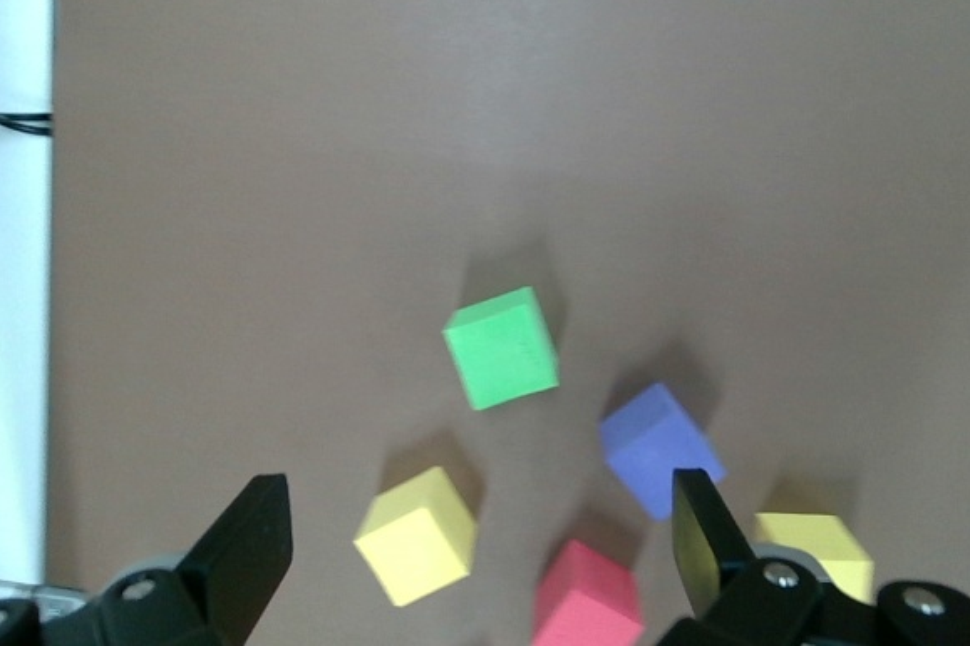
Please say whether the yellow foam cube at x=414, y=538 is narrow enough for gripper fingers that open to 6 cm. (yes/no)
no
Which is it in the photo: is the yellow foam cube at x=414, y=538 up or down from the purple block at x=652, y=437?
down
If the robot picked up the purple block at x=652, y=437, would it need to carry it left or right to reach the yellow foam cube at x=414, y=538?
left
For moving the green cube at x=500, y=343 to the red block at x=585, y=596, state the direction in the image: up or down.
down
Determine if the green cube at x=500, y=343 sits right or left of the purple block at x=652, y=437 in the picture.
left
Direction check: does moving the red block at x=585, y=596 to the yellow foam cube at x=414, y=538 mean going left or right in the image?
left
